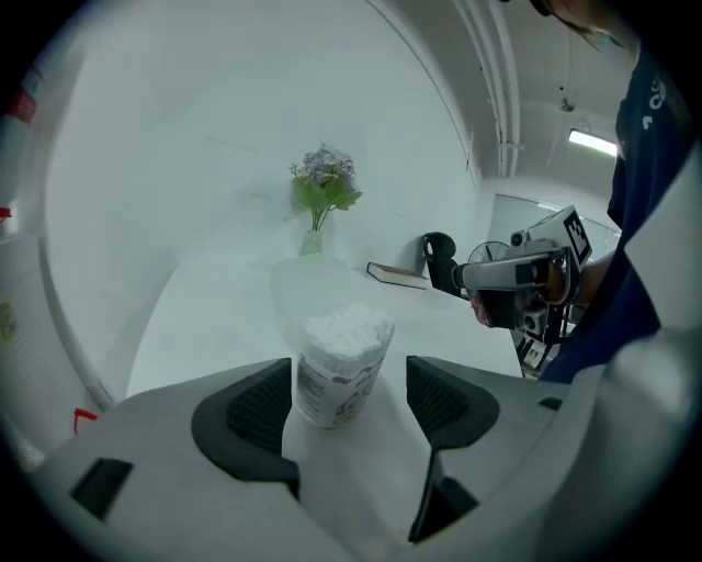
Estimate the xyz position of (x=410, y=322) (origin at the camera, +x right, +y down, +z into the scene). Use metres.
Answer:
(0.120, 0.090, 0.329)

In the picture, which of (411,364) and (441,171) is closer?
(411,364)

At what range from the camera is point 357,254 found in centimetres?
72.2

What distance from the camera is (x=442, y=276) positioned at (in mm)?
1040

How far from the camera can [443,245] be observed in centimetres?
97.5

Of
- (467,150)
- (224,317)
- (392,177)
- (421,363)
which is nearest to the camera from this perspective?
(421,363)

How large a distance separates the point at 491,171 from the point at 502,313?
391.1 cm

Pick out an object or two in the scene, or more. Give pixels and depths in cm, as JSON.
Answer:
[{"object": "table", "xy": [208, 319], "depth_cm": 17.4}]

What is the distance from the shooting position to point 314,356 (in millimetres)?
75

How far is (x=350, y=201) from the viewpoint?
39.2 cm

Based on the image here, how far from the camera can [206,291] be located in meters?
0.234

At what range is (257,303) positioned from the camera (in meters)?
0.254

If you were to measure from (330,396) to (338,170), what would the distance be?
34.0 cm

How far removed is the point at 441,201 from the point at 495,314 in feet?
4.596

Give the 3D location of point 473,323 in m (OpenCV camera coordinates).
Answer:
(0.342, 0.126, 0.403)

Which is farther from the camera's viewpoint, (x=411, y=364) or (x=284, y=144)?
(x=284, y=144)

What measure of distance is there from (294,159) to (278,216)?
179 mm

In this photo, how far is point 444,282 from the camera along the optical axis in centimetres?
104.0
